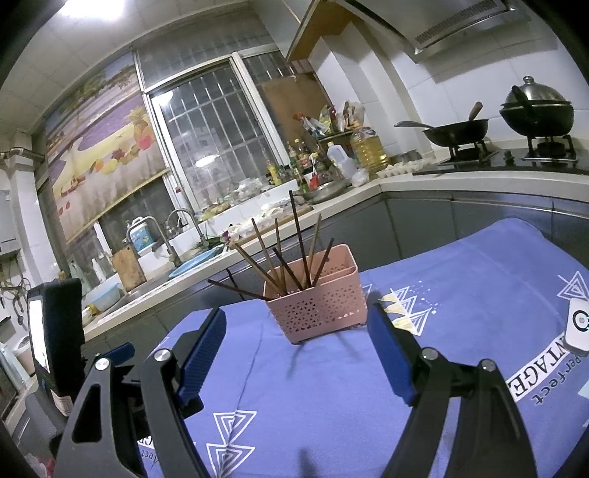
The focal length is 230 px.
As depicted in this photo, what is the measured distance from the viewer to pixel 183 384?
6.6 cm

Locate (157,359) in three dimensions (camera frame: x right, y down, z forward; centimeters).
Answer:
(-5.5, 4.2, 6.9)

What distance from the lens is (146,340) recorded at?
2.607 feet

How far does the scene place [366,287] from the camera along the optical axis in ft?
1.568

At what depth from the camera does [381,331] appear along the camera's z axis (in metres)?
0.099

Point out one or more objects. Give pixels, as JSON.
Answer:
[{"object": "chopsticks", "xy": [288, 268]}]

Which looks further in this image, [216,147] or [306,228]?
[216,147]

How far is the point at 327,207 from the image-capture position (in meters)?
0.897

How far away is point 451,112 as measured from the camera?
0.793m

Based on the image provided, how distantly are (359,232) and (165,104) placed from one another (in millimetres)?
1640

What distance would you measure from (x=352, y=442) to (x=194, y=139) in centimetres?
174.5

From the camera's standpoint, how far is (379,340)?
0.327 ft

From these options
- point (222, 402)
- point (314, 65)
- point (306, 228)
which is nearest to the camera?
point (222, 402)

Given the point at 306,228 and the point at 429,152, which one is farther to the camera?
the point at 429,152

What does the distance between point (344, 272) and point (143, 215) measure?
1.407 meters

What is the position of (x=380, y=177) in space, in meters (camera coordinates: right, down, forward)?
(0.436, -0.391, 1.082)

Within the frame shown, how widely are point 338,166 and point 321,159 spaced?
10.8cm

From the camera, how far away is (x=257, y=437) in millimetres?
229
